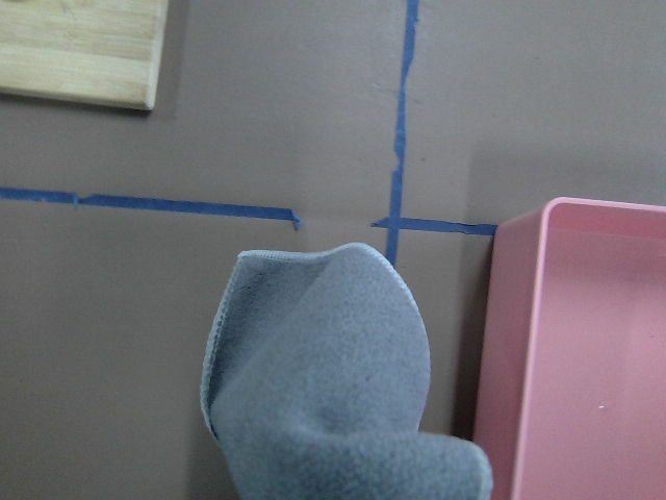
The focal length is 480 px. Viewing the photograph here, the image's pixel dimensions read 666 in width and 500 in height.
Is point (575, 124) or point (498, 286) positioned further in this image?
point (575, 124)

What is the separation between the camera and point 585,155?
0.430 meters

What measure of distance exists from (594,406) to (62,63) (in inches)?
21.27

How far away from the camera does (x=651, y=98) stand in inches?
17.12

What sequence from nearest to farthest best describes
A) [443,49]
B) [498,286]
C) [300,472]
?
1. [300,472]
2. [498,286]
3. [443,49]

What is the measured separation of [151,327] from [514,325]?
0.292 metres

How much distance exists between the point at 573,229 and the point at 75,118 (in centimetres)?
44.0

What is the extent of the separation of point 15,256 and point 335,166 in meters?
0.280

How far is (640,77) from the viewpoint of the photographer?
1.426 feet

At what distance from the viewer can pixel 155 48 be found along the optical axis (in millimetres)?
395

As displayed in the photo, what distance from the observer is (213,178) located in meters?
0.411

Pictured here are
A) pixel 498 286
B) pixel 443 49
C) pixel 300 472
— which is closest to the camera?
pixel 300 472

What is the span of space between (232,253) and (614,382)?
35.8 cm

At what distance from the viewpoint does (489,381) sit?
391mm

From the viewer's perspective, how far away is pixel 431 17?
1.388ft

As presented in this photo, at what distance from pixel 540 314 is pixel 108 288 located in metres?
0.374

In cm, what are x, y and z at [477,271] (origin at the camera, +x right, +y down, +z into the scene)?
(12.5, 2.0, 42.3)

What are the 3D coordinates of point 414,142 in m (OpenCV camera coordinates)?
(0.070, -0.093, 0.421)

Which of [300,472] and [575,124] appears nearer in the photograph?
[300,472]

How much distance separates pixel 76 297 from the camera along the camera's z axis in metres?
0.405

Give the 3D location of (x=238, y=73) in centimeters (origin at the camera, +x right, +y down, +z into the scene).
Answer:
(-8.2, -15.0, 41.2)

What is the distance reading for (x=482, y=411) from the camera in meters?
0.401
